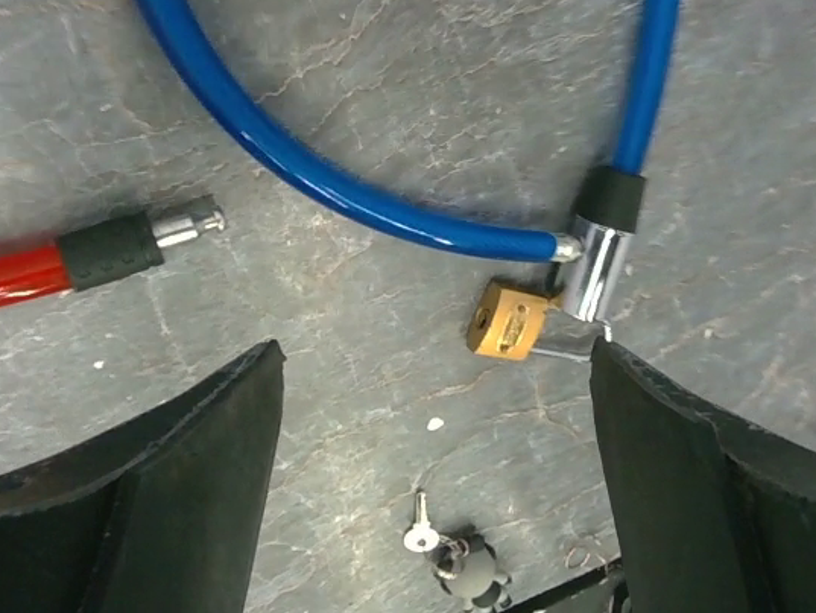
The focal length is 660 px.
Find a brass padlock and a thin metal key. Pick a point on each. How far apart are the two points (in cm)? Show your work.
Brass padlock: pixel (505, 326), depth ≈ 26.5 cm
Thin metal key: pixel (420, 537), depth ≈ 31.0 cm
Offset in the image plane ≈ 10.9 cm
Depth offset = 31.0 − 26.5 = 4.5 cm
Distance = √(offset in the image plane² + depth offset²) = √(10.9² + 4.5²) = 11.8 cm
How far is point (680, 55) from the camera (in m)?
0.262
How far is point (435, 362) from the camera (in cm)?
27.2
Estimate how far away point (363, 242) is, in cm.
23.5
